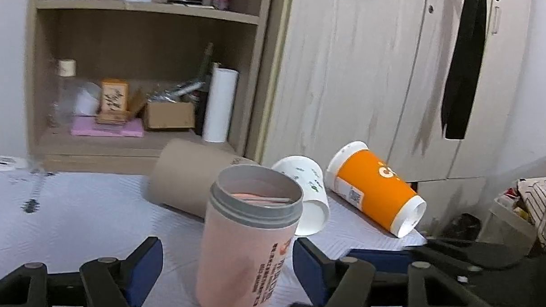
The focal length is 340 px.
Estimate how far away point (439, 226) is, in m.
1.14
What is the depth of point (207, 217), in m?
0.22
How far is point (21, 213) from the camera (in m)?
0.31
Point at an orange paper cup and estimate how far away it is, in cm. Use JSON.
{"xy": [356, 174], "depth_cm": 42.6}
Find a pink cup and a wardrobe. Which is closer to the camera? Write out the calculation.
Pink cup: at (254, 211), depth ≈ 19.1 cm
Wardrobe: at (363, 67), depth ≈ 70.0 cm
Comparison: 19.1 < 70.0
Answer: pink cup
